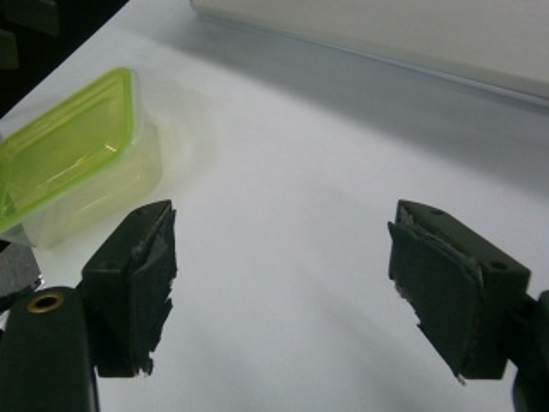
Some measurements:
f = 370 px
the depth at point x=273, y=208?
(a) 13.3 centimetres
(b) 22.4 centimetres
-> b
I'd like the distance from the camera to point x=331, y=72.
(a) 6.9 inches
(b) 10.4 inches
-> b
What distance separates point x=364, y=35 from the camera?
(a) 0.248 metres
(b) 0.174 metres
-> a
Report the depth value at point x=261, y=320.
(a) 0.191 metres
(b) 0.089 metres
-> a
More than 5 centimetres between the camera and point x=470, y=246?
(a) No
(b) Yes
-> b
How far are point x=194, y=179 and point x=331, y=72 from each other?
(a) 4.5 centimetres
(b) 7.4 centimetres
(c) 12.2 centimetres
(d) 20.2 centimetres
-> c
